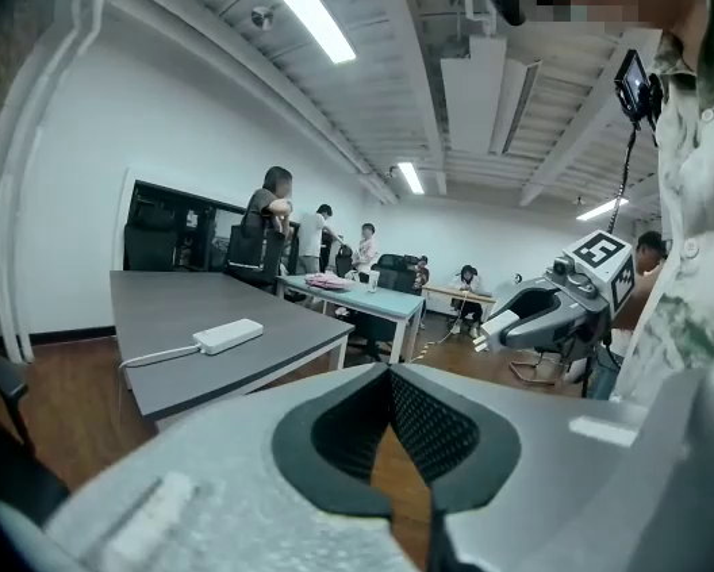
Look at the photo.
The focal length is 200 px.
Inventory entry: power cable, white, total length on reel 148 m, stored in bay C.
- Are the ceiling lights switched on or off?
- Switched on
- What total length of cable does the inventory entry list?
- 148 m
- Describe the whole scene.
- This is a wide-angle view of a white-walled room with a wooden floor, several tables and black office chairs. A gripper fills the foreground, and another gripper carrying black-and-white square markers is on the right. Several people are standing or sitting around the room.
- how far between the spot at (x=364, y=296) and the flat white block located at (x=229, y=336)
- Looks like 1.08 meters.
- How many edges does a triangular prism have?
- A triangular prism has nine edges.
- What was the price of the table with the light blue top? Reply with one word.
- Unknown
